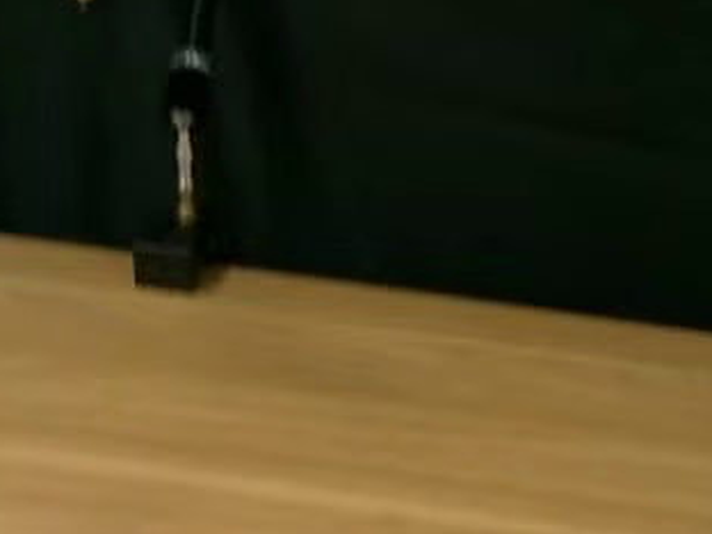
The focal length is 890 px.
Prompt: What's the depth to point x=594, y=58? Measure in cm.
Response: 68.3 cm

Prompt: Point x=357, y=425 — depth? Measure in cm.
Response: 51.7 cm

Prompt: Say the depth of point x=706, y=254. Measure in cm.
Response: 72.8 cm

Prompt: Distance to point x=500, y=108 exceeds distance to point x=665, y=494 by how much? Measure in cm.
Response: 23.2 cm

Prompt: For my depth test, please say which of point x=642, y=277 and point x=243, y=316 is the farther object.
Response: Point x=642, y=277

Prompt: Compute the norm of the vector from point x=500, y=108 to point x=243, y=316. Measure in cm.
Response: 26.7 cm

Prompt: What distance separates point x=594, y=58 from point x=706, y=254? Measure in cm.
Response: 18.8 cm

